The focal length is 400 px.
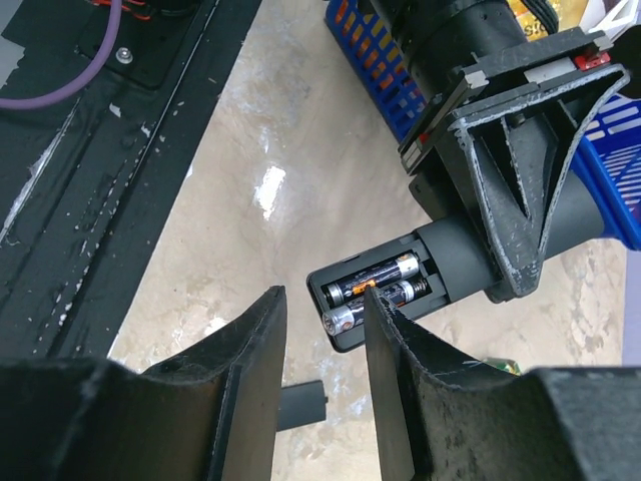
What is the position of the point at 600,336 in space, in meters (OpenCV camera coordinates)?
(0.421, 0.139, 0.603)

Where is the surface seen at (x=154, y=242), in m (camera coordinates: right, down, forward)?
(-0.152, -0.004, 0.343)

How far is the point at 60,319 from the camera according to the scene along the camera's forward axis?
301 millimetres

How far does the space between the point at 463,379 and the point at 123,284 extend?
34.2cm

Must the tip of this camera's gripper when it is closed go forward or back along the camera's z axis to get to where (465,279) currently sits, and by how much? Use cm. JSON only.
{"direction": "forward", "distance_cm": 2.8}

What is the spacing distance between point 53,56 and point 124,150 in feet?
0.297

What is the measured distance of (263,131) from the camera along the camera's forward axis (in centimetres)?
40.5

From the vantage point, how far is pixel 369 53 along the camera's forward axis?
431 millimetres

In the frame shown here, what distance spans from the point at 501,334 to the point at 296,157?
1.127 ft

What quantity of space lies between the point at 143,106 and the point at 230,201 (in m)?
0.114

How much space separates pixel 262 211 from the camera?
39.1 centimetres

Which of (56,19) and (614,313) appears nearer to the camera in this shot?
(56,19)

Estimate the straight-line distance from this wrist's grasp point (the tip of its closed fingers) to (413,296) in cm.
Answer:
4.6

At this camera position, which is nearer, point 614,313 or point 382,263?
point 382,263

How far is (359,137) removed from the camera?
1.496ft

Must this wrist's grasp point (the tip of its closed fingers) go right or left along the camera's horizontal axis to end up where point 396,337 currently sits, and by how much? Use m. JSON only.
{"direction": "right", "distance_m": 0.017}

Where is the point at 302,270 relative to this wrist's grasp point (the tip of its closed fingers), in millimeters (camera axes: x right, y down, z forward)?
(-24, 6, 251)

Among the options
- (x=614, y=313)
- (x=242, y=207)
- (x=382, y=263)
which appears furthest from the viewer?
(x=614, y=313)

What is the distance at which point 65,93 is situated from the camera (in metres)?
0.291

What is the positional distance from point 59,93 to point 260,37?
213 millimetres

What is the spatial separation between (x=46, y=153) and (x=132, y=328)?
155 mm

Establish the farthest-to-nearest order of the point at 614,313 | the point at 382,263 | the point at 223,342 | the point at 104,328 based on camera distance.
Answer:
the point at 614,313 > the point at 104,328 > the point at 382,263 > the point at 223,342

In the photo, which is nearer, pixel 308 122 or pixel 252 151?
pixel 252 151

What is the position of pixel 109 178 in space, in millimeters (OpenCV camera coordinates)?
(-185, -57, 331)

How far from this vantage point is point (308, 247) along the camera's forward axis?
1.335ft

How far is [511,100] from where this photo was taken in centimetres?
17.3

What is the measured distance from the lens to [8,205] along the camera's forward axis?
0.294 m
